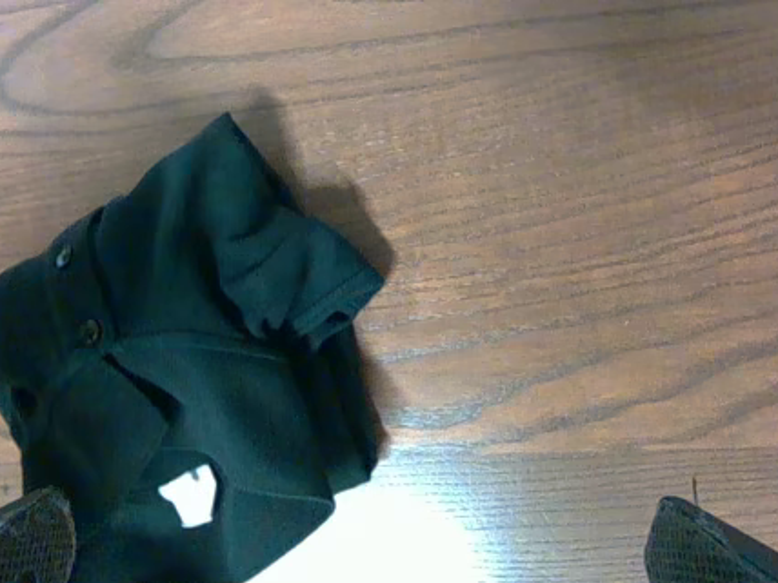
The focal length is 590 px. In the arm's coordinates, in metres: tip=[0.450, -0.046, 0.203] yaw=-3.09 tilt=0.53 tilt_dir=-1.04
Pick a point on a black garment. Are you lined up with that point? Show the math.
Black garment: at (157, 344)
Going straight down, the gripper lands at: (470, 409)
Error right in the image ≈ -0.137 m
Error up in the image ≈ 0.032 m
Image right, in the arm's axes = (cos(yaw), sin(yaw)) = (cos(-3.09), sin(-3.09)) = (-0.999, -0.052)
Image up, in the arm's axes = (-sin(yaw), cos(yaw)) = (0.052, -0.999)
Move = error right * image right + error up * image up = -0.137 * (-0.999, -0.052) + 0.032 * (0.052, -0.999) = (0.139, -0.025) m
Target = tip + move = (0.450, -0.046) + (0.139, -0.025) = (0.589, -0.071) m
Distance to move = sqrt(0.139^2 + (-0.025)^2) = 0.141 m
Lined up (within 0.02 m)? 0.141 >= 0.02, so no
